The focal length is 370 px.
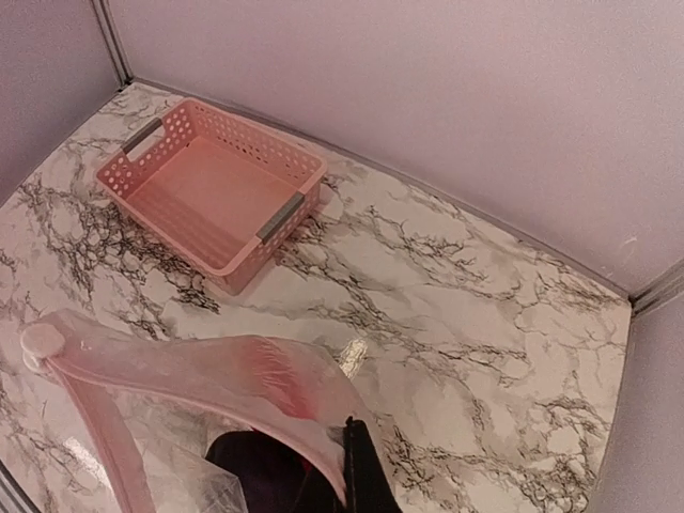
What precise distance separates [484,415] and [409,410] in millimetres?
95

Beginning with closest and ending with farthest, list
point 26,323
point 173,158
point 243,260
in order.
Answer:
point 243,260 < point 26,323 < point 173,158

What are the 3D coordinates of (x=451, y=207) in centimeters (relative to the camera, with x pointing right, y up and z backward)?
(18.3, 7.0, -54.6)

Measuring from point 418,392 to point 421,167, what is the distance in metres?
0.337

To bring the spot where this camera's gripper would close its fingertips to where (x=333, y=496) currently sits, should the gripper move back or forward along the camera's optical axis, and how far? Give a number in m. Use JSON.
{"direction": "back", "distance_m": 0.032}

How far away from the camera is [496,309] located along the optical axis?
462 mm

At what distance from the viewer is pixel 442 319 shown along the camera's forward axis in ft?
1.491

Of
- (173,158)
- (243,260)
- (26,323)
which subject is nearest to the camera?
(243,260)

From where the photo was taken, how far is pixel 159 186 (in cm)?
54.7

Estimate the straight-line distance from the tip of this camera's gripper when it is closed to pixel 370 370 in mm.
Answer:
340

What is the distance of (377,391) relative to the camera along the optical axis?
1.336ft

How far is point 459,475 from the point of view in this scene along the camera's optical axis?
0.356 meters

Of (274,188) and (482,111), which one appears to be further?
(274,188)

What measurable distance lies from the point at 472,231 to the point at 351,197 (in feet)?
0.626

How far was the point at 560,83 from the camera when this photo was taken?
13.31 inches

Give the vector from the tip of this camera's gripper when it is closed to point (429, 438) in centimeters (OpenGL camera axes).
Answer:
(11.0, -16.1, -28.5)

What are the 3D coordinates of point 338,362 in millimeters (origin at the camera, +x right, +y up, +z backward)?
(6, -129, -423)

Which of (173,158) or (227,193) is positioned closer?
(227,193)

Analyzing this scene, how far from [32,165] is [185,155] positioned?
43.2cm

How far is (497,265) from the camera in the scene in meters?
0.496

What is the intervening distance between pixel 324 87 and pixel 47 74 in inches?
24.32

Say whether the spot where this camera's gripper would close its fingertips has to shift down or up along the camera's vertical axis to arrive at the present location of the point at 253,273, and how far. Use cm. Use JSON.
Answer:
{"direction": "up", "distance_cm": 2.7}

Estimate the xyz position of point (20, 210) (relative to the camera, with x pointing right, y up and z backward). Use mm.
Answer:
(-596, 83, -525)

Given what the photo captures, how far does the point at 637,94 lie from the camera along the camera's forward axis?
28.6 centimetres

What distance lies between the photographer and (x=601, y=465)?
0.347 metres

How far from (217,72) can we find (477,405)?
2.256ft
